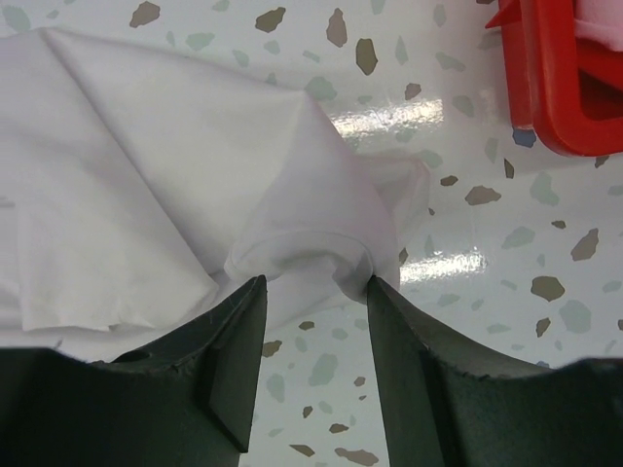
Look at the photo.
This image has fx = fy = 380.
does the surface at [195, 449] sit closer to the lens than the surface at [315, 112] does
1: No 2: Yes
2
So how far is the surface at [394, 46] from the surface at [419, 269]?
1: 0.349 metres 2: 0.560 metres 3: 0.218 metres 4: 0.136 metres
4
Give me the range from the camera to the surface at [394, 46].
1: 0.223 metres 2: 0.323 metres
1
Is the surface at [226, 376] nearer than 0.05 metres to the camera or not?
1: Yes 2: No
2
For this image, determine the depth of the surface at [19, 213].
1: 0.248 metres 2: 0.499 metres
1
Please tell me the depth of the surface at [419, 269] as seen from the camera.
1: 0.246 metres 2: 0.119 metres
1
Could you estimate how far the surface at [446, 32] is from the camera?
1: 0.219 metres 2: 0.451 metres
1
